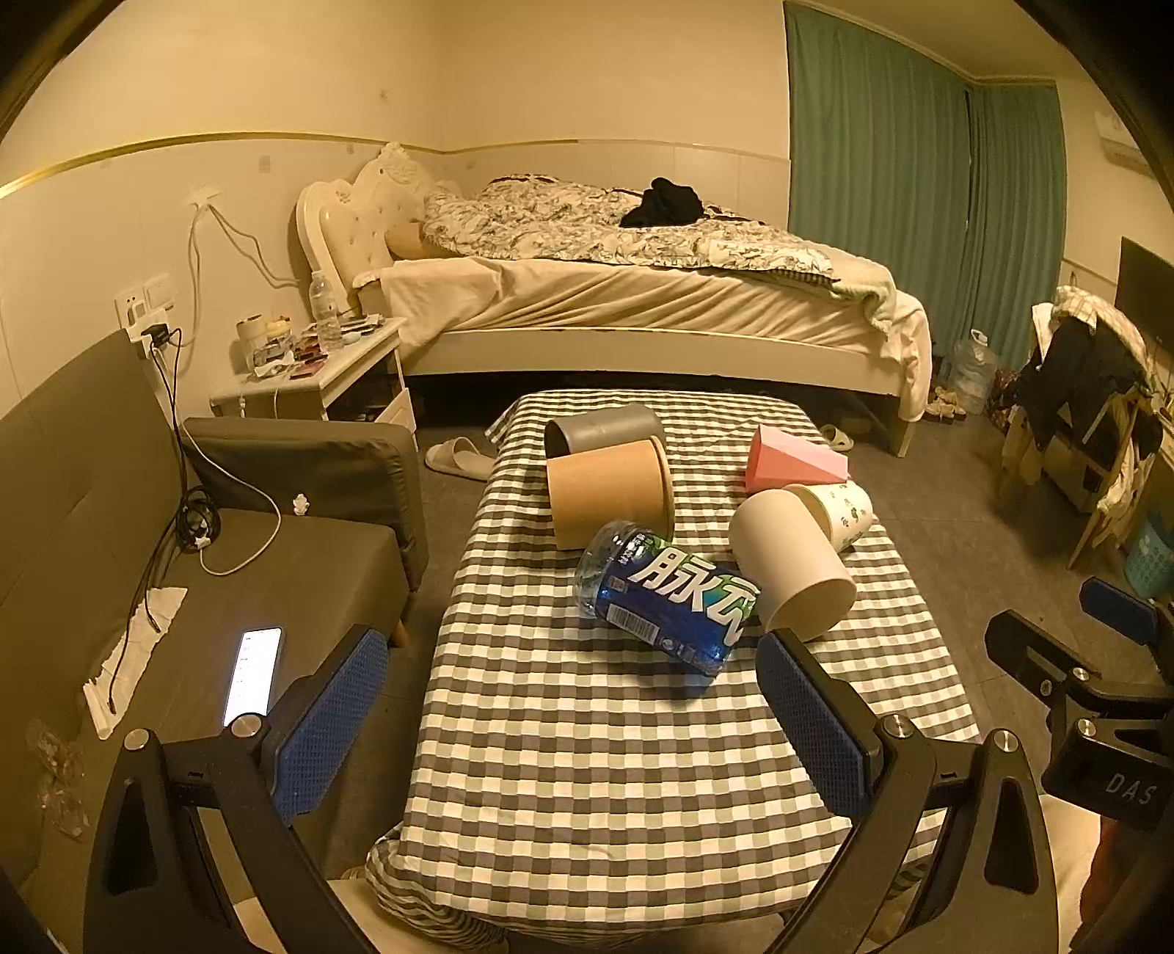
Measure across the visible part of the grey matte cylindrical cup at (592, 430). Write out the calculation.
True span ≈ 11.0 cm
Edge pixels: (545, 435), (660, 423)
Span in the image = √((660 - 545)² + (435 - 423)²) = 116 px
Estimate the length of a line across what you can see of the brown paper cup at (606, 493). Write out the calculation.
True span ≈ 8.7 cm
Edge pixels: (550, 500), (671, 487)
Span in the image = √((671 - 550)² + (500 - 487)²) = 122 px
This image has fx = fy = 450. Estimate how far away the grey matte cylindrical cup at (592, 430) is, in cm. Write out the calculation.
Distance from the camera = focal length · true span / span in the image = 450 · 11.0 / 116 = 42.7 cm
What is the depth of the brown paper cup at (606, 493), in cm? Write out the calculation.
Distance from the camera = focal length · true span / span in the image = 450 · 8.7 / 122 = 32.1 cm
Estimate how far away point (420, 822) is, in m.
0.20
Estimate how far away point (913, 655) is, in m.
0.26
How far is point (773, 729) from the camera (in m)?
0.24
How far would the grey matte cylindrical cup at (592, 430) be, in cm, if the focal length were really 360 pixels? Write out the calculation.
Distance from the camera = focal length · true span / span in the image = 360 · 11.0 / 116 = 34.1 cm
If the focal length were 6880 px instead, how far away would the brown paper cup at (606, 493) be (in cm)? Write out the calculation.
Distance from the camera = focal length · true span / span in the image = 6880 · 8.7 / 122 = 490.6 cm
